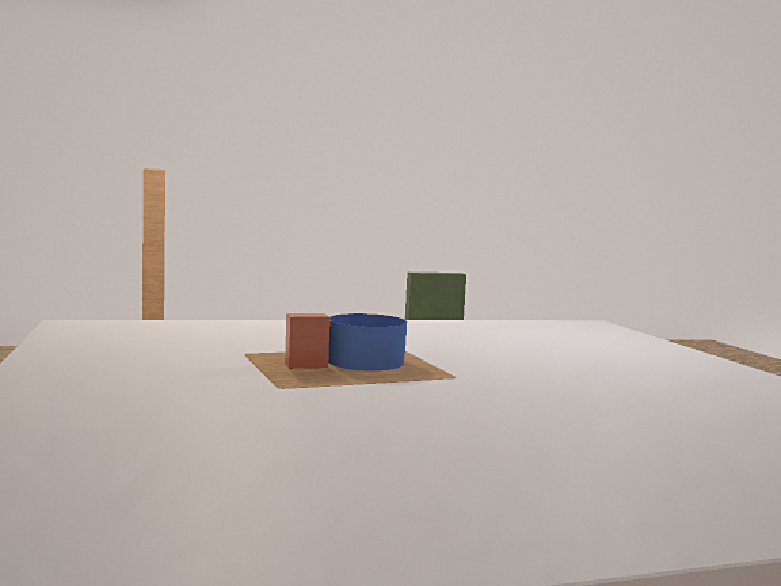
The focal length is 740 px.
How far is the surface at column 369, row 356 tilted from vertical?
2 degrees
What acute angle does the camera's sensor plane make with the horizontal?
83 degrees
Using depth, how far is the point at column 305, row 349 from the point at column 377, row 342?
107mm
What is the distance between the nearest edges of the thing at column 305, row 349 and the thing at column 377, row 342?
7mm
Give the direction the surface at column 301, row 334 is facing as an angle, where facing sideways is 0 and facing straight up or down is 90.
0 degrees
